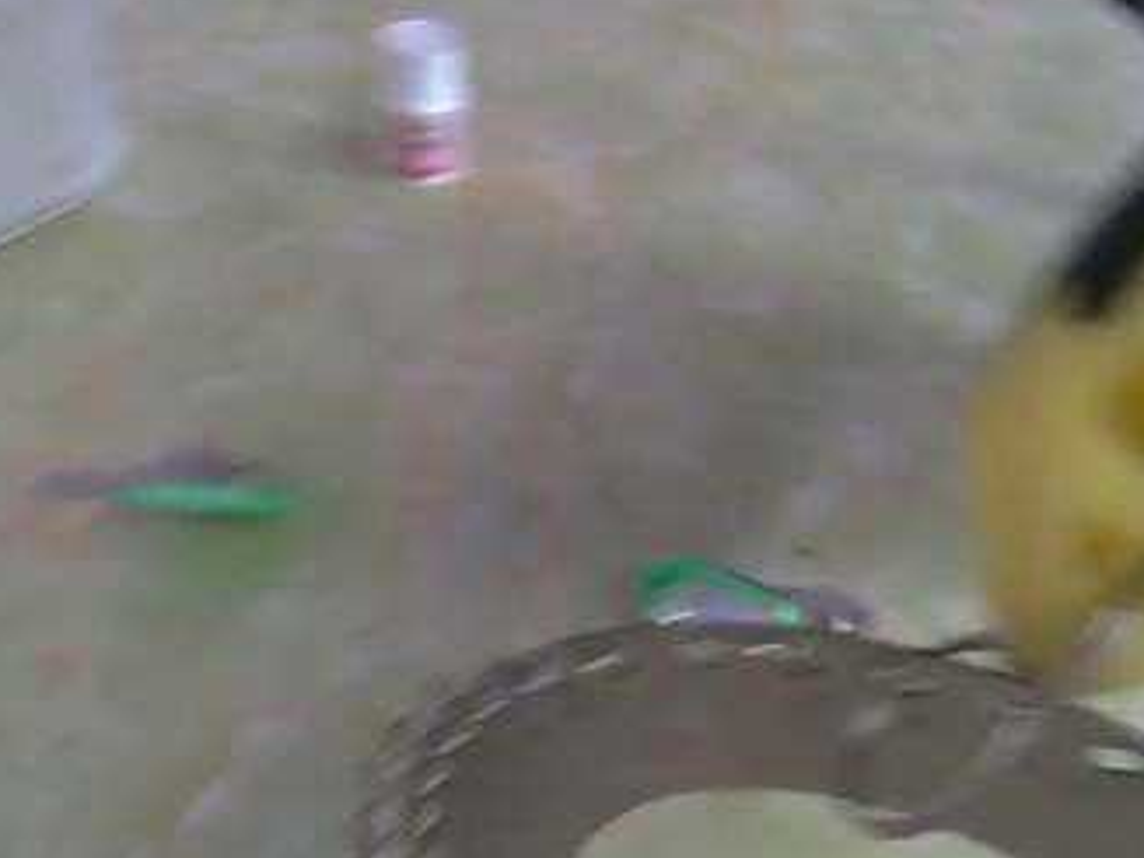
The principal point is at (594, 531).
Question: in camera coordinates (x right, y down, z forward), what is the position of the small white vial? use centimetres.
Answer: [-5.8, -16.0, 45.6]

